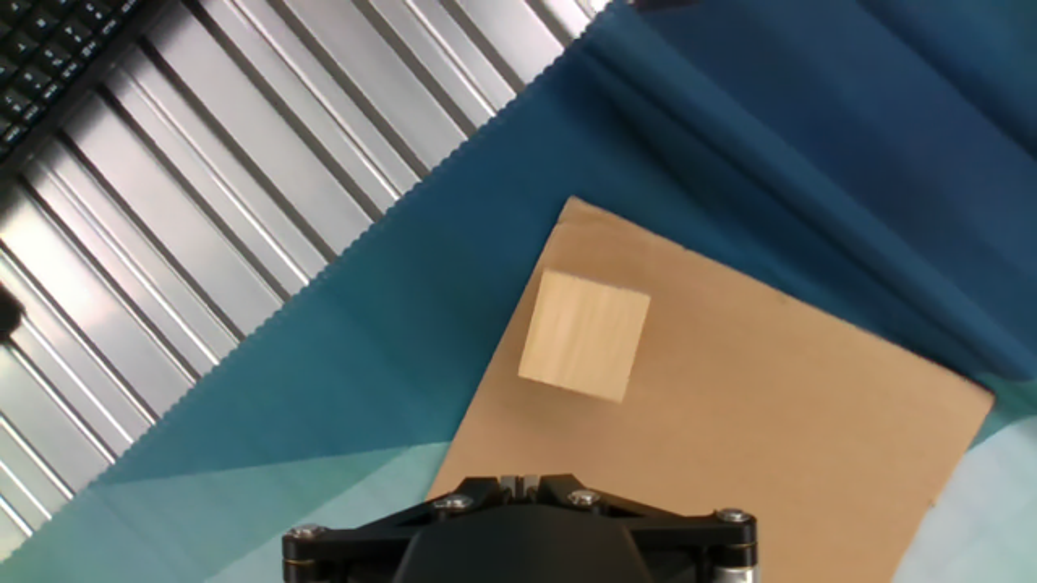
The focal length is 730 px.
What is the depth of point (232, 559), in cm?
48.6
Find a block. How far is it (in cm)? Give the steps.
Pixel: (588, 313)
Opposite edges: (569, 390), (597, 281)
Size in the image = √((597 - 569)² + (390 - 281)²) = 113 px
Physical size ≈ 6.1 cm
Distance = focal length · physical size / size in the image = 730 · 6.1 / 113 = 39.4 cm
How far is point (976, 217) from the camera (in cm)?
44.6
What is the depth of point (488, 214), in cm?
45.6
